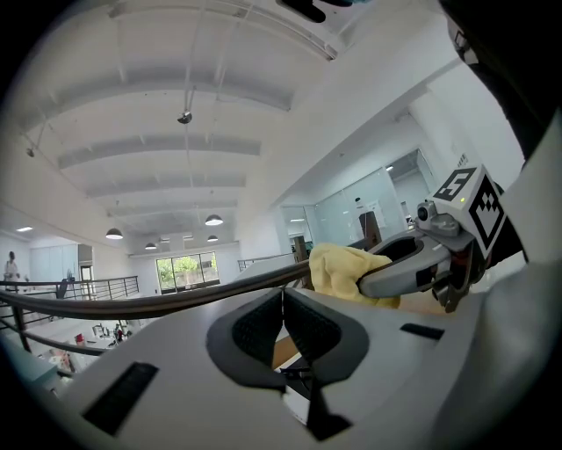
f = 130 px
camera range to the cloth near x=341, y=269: 13 cm
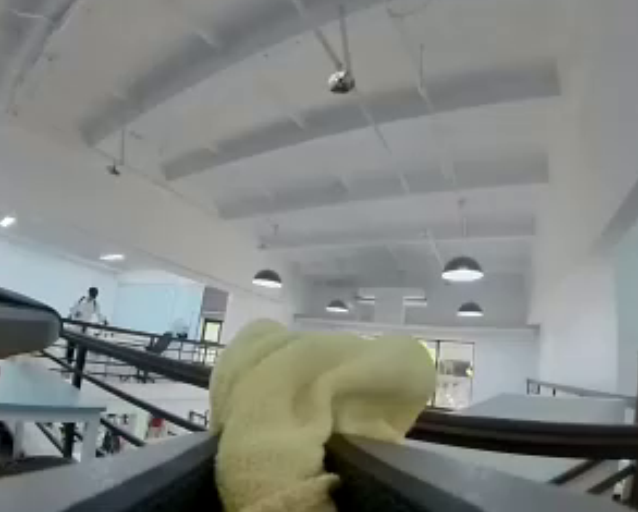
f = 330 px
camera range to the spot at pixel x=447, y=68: 285 cm
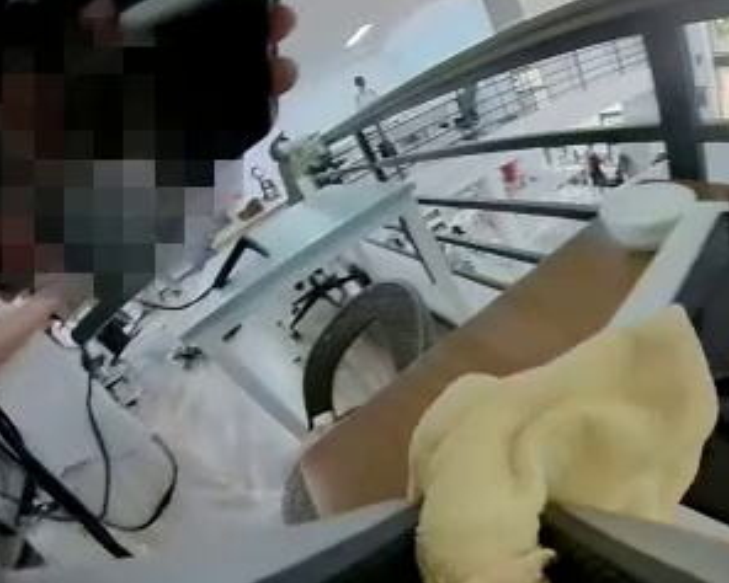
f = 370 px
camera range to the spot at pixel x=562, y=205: 78 cm
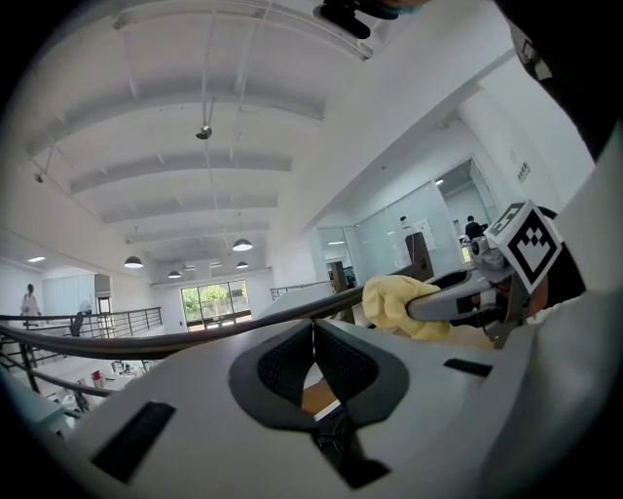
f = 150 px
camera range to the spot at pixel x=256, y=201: 416 cm
